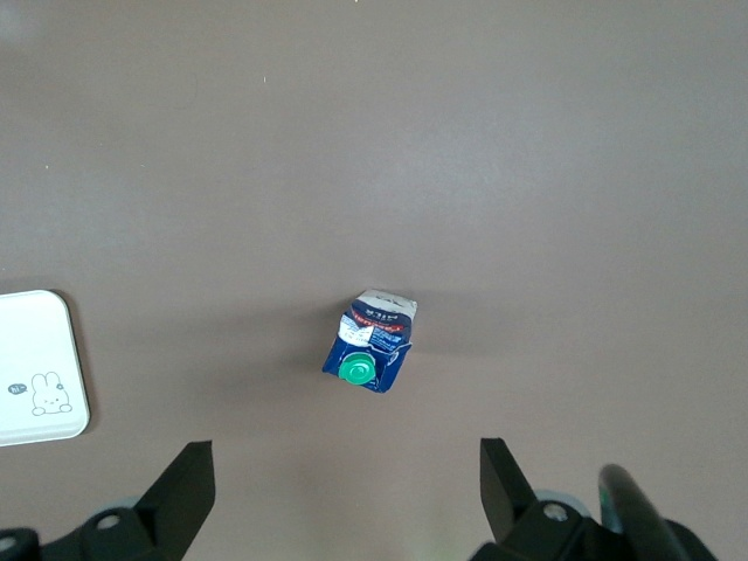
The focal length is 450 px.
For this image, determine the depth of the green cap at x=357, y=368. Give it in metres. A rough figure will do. 0.43 m.
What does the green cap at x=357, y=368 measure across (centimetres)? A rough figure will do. 3 cm.
